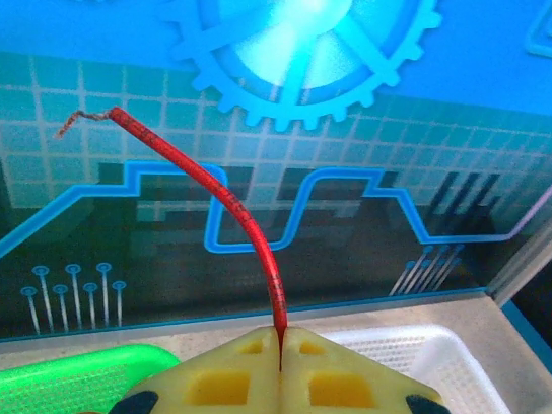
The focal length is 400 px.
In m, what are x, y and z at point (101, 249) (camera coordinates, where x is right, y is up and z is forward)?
(-0.219, -0.053, 0.495)

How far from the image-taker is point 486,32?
0.440 meters

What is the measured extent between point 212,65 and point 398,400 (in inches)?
14.57

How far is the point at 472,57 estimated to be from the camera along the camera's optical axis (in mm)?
457

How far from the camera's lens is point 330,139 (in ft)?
1.582

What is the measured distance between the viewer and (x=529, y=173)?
63.8cm

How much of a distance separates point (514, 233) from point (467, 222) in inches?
5.79

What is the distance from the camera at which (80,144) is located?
15.58 inches

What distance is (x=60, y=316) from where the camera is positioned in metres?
0.555

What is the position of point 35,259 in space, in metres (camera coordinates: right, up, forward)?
(-0.293, -0.064, 0.476)

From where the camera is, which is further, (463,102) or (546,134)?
(546,134)

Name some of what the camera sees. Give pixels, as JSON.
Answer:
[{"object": "thin red wire", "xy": [247, 221]}]

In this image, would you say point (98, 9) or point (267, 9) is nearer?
point (98, 9)

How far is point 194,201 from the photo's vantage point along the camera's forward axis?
19.17 inches

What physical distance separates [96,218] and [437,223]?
1.719ft

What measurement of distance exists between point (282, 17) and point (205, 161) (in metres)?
0.175

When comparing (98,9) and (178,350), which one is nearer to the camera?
(98,9)

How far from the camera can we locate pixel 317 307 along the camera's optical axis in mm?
726
